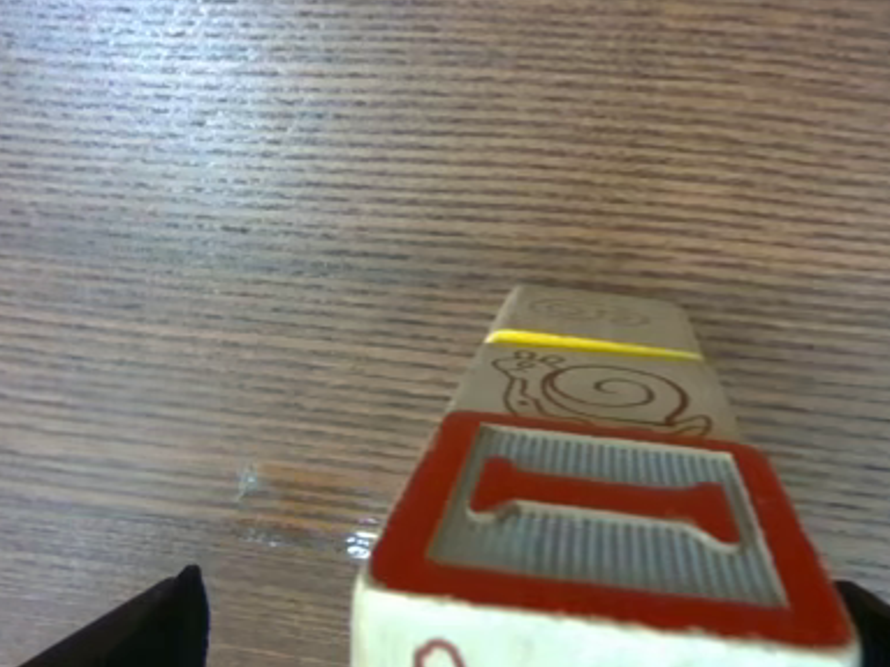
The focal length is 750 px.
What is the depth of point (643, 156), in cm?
12.4
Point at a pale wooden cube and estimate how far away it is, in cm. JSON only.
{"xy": [601, 617], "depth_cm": 4.5}
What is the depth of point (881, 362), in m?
0.13
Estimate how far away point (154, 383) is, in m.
0.15
